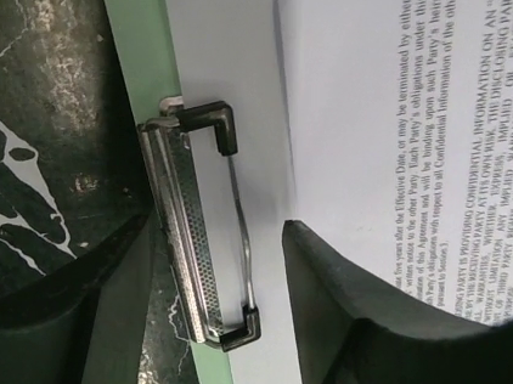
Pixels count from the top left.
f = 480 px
### Forward distance along the approach axis, fingertips to the paper at pixel column 449, row 37? (Unit: metres) Just the number.
0.036

### Which way is the paper at pixel column 449, row 37 from the fingertips, left or right, and how far? (Unit: metres) Just the number. Count right as positive.
+0.066

